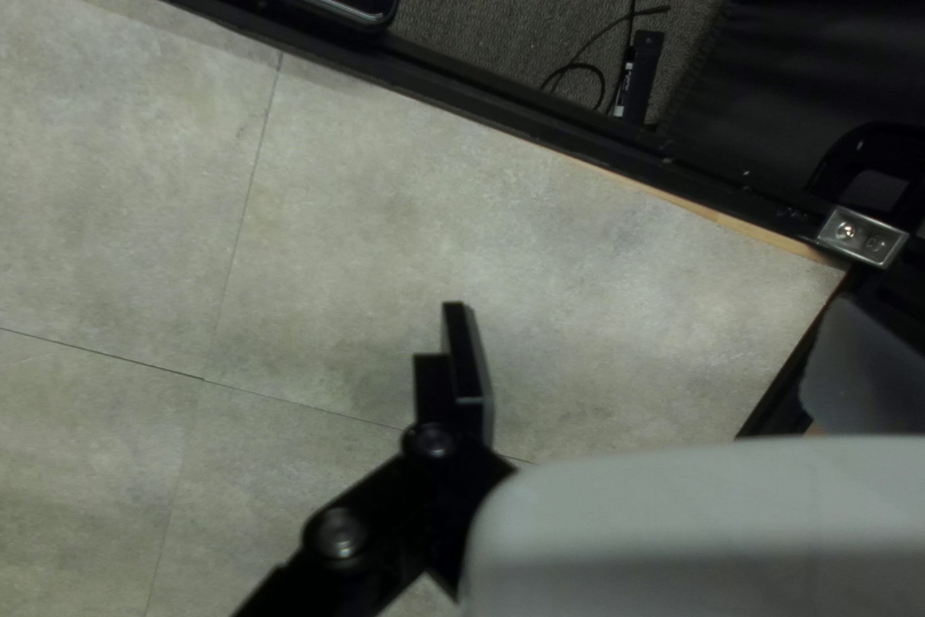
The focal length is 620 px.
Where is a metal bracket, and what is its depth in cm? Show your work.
Position in the image: (860, 237)
Endpoints: (853, 259), (870, 217)
Size in pixels = √((870 − 853)² + (259 − 217)²) = 45 px
Actual size ≈ 2.1 cm
Distance from the camera = focal length × actual size ÷ size in pixels = 620 × 2.1 ÷ 45 = 28.9 cm
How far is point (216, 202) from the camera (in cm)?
28.2
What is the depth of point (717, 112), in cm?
93.2
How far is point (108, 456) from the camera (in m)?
0.337
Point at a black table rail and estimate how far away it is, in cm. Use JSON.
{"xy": [541, 126], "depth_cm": 27.7}
